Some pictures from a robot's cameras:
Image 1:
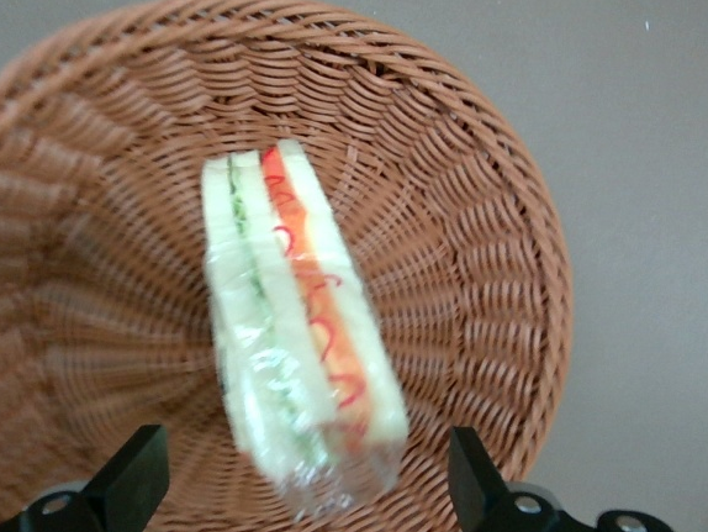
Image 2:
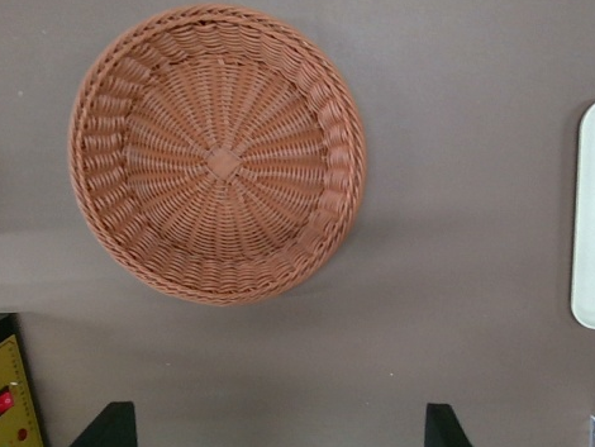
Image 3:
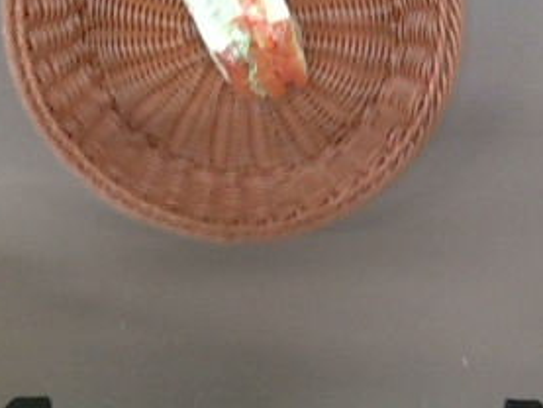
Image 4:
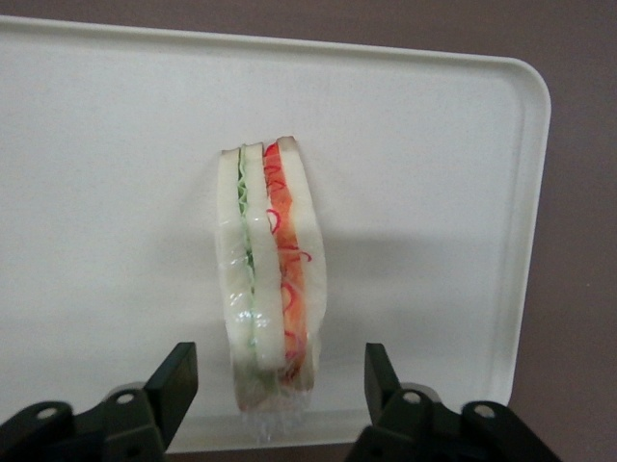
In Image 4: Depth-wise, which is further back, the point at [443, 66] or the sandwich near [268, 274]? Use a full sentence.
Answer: Of the pair the point at [443, 66] and the sandwich near [268, 274], the one farther out is the point at [443, 66].
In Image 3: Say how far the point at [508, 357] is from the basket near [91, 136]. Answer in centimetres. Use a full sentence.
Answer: Measured point to point, the point at [508, 357] and the basket near [91, 136] are 36.6 centimetres apart.
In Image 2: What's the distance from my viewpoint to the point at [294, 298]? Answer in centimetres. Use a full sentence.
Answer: Relative to the camera, the point at [294, 298] sits at a depth of 57.6 centimetres.
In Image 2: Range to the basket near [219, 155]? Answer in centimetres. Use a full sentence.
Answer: The basket near [219, 155] sits 53.6 centimetres from the camera.
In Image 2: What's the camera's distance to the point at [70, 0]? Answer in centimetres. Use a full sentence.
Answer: Looking through the camera, the point at [70, 0] is about 52.4 centimetres away.
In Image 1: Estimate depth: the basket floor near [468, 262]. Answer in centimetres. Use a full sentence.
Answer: Measured from the camera, the basket floor near [468, 262] is 25.7 centimetres away.
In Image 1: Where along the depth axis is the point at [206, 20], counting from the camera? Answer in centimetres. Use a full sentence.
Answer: The camera is separated from the point at [206, 20] by 18.5 centimetres.
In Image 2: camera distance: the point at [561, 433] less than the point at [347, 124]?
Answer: no
